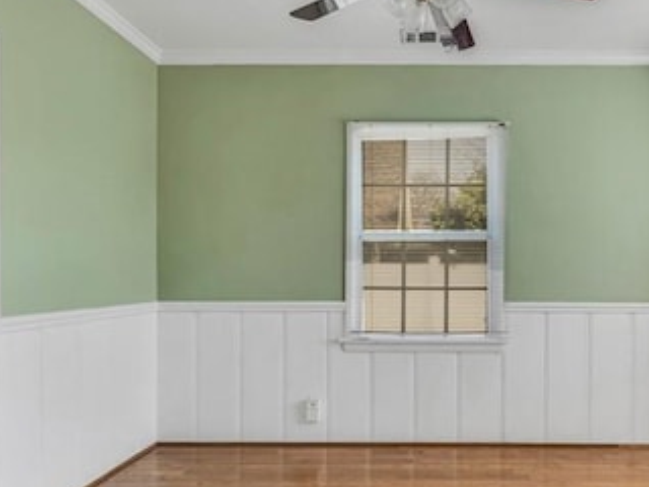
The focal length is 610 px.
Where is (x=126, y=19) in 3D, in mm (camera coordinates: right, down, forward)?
(-1054, -1236, 3745)

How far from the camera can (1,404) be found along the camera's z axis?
9.12 feet

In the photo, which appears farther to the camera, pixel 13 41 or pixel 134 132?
pixel 134 132

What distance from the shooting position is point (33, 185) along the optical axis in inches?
120

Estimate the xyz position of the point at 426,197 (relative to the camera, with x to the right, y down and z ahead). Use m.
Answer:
(0.68, -0.29, 3.91)

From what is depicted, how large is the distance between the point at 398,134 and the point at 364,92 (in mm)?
348

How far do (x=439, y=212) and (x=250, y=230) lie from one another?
1225 millimetres

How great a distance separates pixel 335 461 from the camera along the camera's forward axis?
3.62m

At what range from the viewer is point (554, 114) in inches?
147

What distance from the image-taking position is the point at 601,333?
3613 millimetres

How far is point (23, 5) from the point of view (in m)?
3.03

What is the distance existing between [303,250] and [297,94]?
100 centimetres

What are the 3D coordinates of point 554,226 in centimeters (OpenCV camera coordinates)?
(148, -11, 372)

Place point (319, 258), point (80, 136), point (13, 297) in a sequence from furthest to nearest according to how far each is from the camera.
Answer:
point (319, 258) → point (80, 136) → point (13, 297)

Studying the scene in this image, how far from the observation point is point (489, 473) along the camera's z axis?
324 centimetres

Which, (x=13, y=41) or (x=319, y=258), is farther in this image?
(x=319, y=258)

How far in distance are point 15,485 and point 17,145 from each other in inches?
57.6

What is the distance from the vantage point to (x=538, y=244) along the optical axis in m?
3.73

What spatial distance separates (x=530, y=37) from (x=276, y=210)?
190 cm

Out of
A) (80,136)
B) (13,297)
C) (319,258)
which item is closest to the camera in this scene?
(13,297)

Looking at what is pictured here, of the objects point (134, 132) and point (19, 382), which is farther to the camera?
point (134, 132)

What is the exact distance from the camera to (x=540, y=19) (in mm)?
3236

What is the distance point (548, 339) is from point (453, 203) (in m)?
1.07
